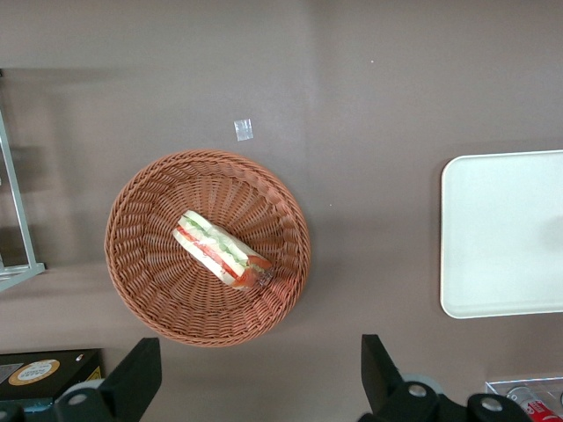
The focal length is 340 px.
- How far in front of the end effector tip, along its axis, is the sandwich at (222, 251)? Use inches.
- Approximately 10.9 in
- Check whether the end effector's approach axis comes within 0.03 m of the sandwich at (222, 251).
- No
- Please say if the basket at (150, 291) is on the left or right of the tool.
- Left
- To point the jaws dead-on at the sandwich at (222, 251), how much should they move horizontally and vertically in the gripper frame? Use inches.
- Left: 2.6 in, then down: 1.6 in
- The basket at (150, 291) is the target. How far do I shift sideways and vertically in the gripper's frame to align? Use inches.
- Left: 7.7 in, then down: 5.0 in
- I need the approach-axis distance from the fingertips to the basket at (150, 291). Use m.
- Approximately 0.355 m
